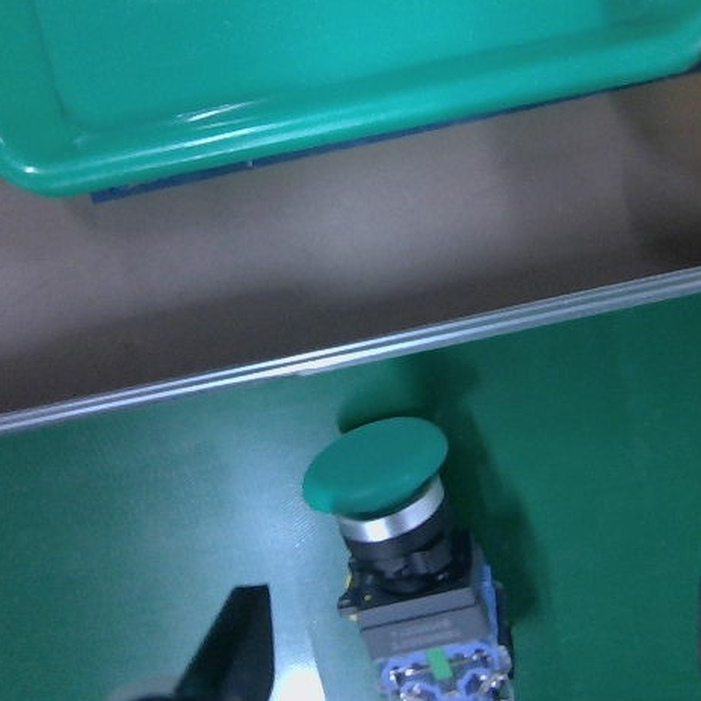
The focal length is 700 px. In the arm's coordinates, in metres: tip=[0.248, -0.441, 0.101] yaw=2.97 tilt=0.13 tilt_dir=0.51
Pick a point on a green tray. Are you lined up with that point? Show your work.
Green tray: pixel (95, 85)
Going straight down, the gripper lands at: (485, 514)
Error right in the picture: about -0.138 m
Error up in the picture: about 0.132 m
Picture right, in the arm's axes = (cos(yaw), sin(yaw)) = (cos(2.97), sin(2.97)) = (-0.985, 0.171)
Picture up, in the arm's axes = (-sin(yaw), cos(yaw)) = (-0.171, -0.985)
Move = error right * picture right + error up * picture up = -0.138 * (-0.985, 0.171) + 0.132 * (-0.171, -0.985) = (0.113, -0.154) m
New position = tip + move = (0.248, -0.441) + (0.113, -0.154) = (0.361, -0.595) m
Length of the move = sqrt(0.113^2 + (-0.154)^2) = 0.191 m
Lined up (within 0.02 m)? 0.191 >= 0.02, so no
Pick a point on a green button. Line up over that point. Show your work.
Green button: pixel (367, 472)
Going straight down, the gripper lands at: (485, 514)
Error right in the picture: about -0.030 m
Error up in the picture: about 0.019 m
Picture right, in the arm's axes = (cos(yaw), sin(yaw)) = (cos(2.97), sin(2.97)) = (-0.985, 0.171)
Picture up, in the arm's axes = (-sin(yaw), cos(yaw)) = (-0.171, -0.985)
Move = error right * picture right + error up * picture up = -0.030 * (-0.985, 0.171) + 0.019 * (-0.171, -0.985) = (0.026, -0.024) m
New position = tip + move = (0.248, -0.441) + (0.026, -0.024) = (0.274, -0.465) m
Length of the move = sqrt(0.026^2 + (-0.024)^2) = 0.035 m
Already lined up (within 0.02 m)? 0.035 >= 0.02, so no
